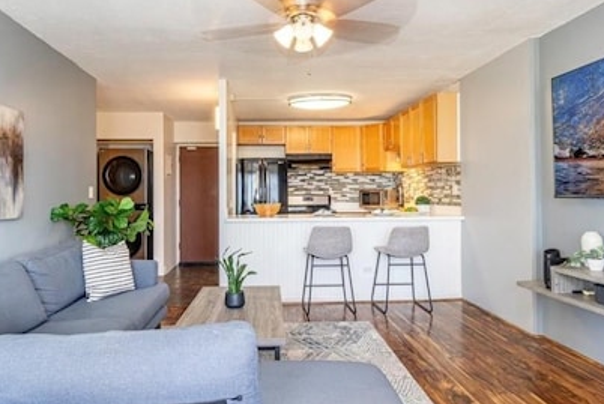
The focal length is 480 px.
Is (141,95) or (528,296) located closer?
(528,296)

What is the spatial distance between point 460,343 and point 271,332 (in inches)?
75.3

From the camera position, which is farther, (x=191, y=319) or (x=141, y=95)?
(x=141, y=95)

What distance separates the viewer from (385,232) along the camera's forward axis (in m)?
5.24

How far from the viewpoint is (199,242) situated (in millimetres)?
7954

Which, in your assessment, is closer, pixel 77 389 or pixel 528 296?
pixel 77 389

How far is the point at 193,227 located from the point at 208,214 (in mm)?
333

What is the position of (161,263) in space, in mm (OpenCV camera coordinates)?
(-2011, 876, 6806)

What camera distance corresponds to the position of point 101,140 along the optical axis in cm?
667

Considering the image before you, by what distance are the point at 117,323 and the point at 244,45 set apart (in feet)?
7.52

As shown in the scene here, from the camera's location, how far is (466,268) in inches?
203

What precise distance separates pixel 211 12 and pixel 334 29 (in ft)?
2.85

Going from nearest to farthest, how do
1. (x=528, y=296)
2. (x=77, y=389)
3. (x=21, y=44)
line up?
(x=77, y=389)
(x=21, y=44)
(x=528, y=296)

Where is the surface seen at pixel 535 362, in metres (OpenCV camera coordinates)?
(1.56, 1.08, 3.29)

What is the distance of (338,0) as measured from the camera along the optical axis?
292cm

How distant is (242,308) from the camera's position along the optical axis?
2.99m

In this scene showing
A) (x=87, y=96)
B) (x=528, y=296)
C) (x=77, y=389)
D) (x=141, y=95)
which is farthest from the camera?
(x=141, y=95)

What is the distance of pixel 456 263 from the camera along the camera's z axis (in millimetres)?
5285

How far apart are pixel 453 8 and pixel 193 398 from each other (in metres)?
2.89

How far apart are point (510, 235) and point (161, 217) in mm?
4645

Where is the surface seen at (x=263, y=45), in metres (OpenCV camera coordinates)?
(-0.31, -1.24, 3.80)

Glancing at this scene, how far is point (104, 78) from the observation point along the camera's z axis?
482cm

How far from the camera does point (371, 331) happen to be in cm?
405
